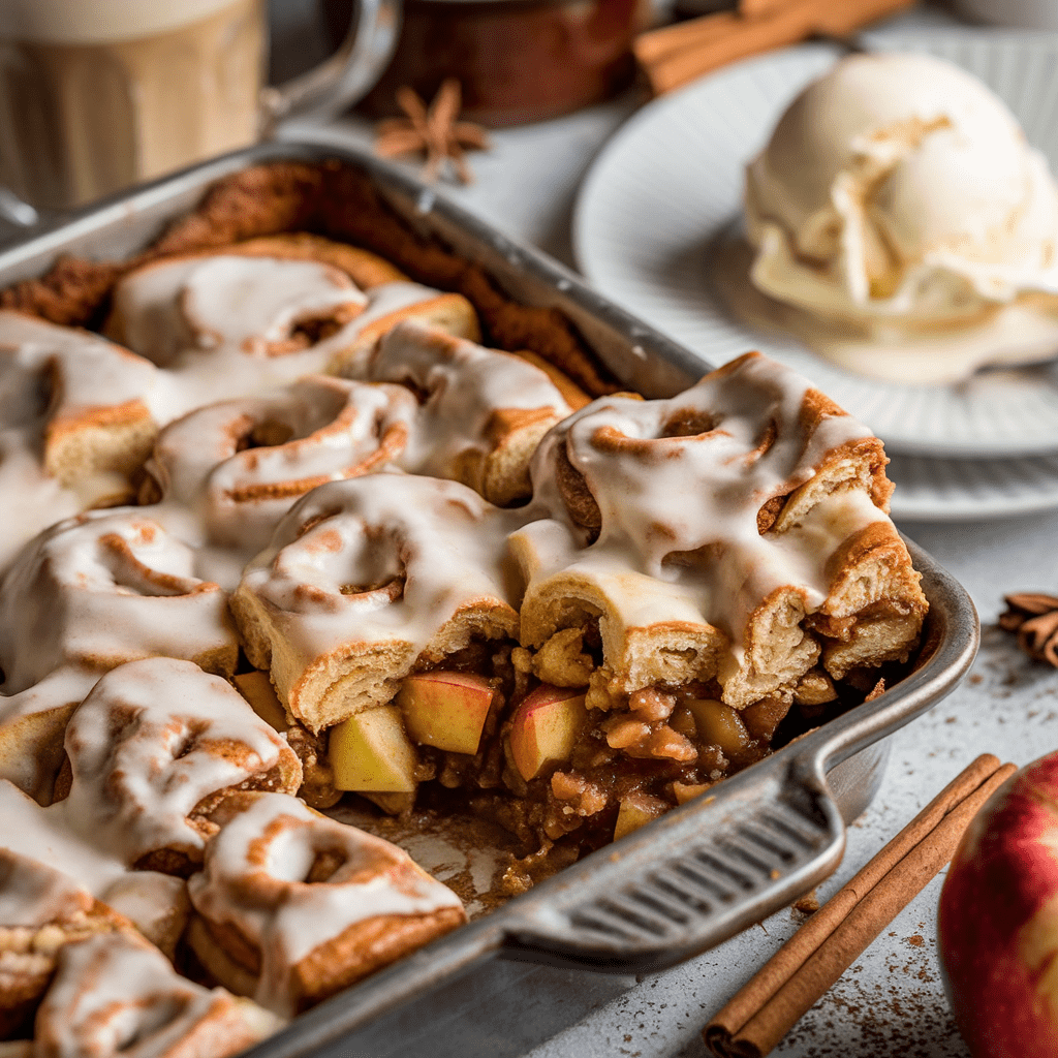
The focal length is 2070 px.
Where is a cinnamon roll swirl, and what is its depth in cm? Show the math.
Position in the image: (307, 904)
Endpoints: (190, 893), (464, 916)
Span in pixels = √((464 - 190)² + (916 - 893)²) = 275 px
Actual span ≈ 4.6 cm
Distance from the camera = focal length × actual span / span in pixels = 2070 × 4.6 / 275 = 34.6 cm
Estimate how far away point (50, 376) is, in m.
0.477
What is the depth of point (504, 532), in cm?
42.2
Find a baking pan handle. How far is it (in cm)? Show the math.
Position in the image: (686, 877)
Endpoints: (504, 957), (838, 810)
Span in pixels = √((838 - 504)² + (957 - 810)²) = 365 px
Actual span ≈ 6.1 cm
Distance from the camera = focal length × actual span / span in pixels = 2070 × 6.1 / 365 = 34.6 cm
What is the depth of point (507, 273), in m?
0.497
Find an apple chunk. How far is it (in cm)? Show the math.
Position in the image: (546, 728)
Endpoints: (519, 773), (571, 688)
Span in pixels = √((571 - 519)² + (773 - 688)²) = 100 px
Actual span ≈ 1.9 cm
Distance from the camera = focal length × actual span / span in pixels = 2070 × 1.9 / 100 = 39.3 cm
